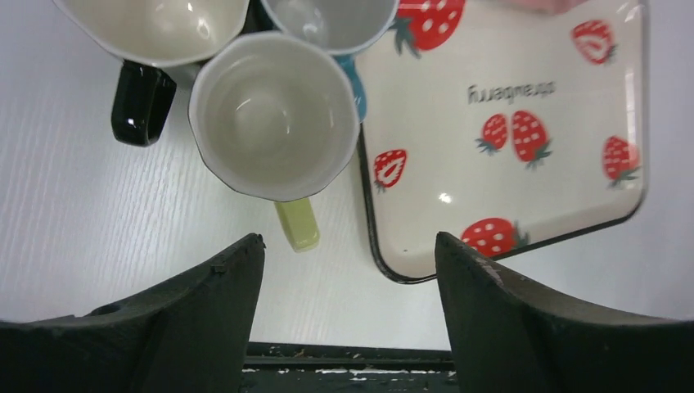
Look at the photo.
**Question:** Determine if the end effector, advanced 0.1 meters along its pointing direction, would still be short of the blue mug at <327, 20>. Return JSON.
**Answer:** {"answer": true}

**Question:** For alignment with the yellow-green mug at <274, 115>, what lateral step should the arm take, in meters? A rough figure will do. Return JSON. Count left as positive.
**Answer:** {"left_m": 0.06}

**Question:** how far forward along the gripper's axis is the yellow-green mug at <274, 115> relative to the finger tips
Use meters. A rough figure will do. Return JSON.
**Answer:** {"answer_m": 0.14}

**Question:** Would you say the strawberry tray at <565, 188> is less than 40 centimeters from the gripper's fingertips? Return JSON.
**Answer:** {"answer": true}

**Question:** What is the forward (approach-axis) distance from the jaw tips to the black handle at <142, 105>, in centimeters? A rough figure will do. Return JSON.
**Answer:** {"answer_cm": 6}

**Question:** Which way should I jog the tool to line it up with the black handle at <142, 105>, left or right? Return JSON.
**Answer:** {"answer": "left"}

